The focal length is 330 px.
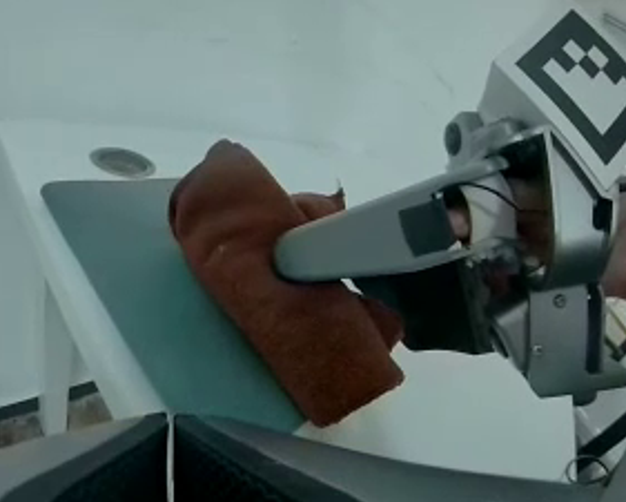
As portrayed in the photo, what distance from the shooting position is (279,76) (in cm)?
58.4

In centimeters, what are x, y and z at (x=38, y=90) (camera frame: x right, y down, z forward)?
(-30.0, -20.1, 28.3)

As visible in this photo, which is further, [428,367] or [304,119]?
[304,119]

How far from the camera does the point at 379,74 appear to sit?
83.2 cm

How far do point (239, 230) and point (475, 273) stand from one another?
0.123m

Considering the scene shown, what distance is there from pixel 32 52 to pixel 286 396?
42.4cm

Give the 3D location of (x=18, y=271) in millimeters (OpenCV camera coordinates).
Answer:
(-436, 29, 376)

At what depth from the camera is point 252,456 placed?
0.074 meters

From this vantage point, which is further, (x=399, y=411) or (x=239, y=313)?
(x=399, y=411)

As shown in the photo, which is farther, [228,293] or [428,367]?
[428,367]

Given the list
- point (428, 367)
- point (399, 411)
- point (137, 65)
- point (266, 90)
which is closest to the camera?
point (399, 411)

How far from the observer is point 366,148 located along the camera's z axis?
99.4 cm

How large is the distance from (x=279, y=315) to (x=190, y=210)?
0.239ft

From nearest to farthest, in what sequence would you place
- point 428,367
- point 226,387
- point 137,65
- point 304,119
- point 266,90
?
point 226,387, point 428,367, point 137,65, point 266,90, point 304,119

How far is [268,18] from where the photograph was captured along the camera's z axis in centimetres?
49.3

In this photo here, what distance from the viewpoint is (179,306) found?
0.176 meters

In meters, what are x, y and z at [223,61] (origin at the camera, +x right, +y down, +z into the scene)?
(-0.117, -0.295, 0.476)

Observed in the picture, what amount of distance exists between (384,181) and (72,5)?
69.8 centimetres

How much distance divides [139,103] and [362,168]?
1.754ft

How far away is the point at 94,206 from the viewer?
0.202 meters

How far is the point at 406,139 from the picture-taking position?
46.20 inches

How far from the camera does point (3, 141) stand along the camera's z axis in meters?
0.221

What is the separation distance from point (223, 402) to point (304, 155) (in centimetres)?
57.3
